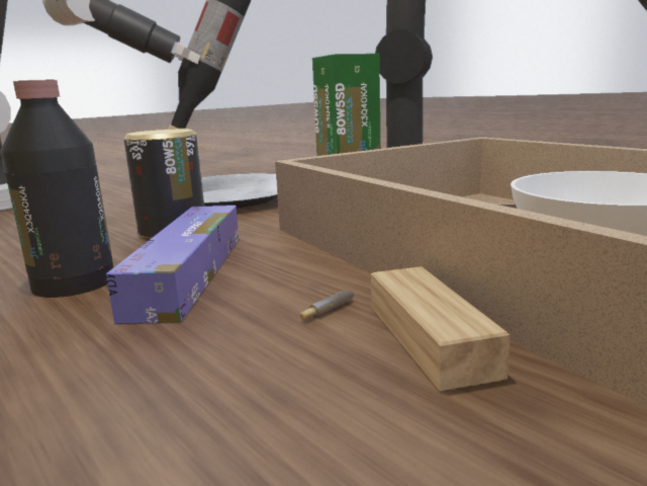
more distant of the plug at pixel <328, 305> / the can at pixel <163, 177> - The can.
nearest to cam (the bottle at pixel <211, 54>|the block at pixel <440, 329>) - The block.
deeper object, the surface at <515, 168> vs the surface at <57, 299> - The surface at <515, 168>.
